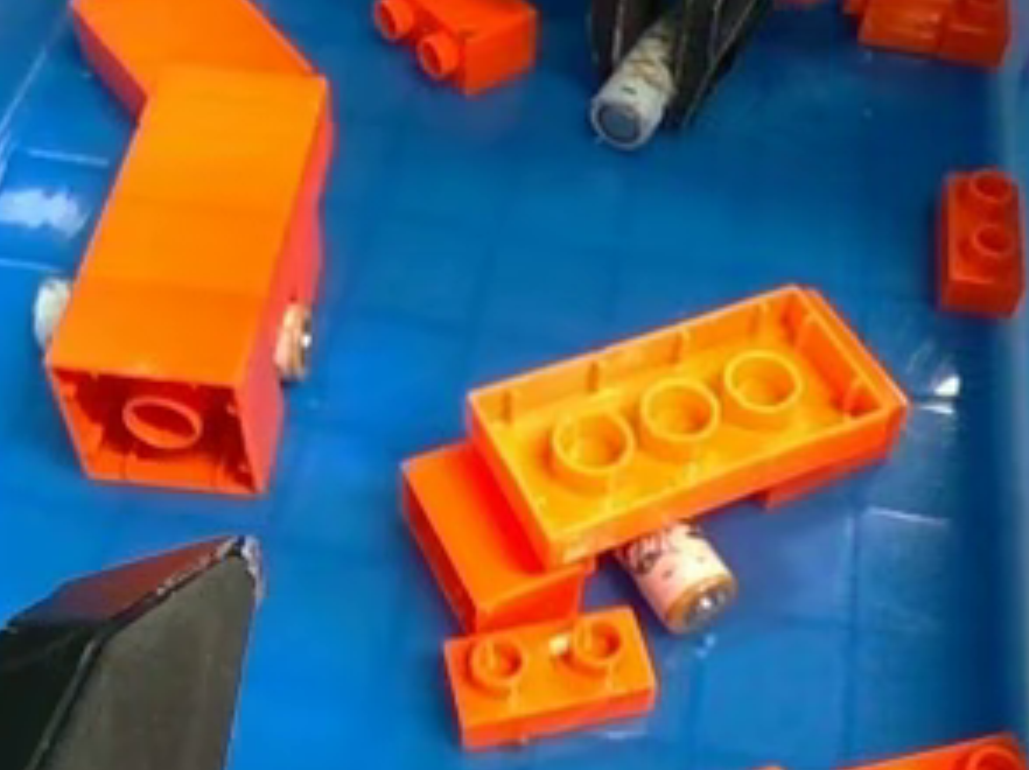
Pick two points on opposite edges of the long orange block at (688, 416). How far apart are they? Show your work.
Real size ≈ 3.0 cm
Endpoints: (660, 331), (717, 504)
Size in the image = sqrt((717 - 660)^2 + (504 - 331)^2) = 182 px
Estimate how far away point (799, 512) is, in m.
0.229
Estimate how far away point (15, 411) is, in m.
0.225
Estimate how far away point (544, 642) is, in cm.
20.2
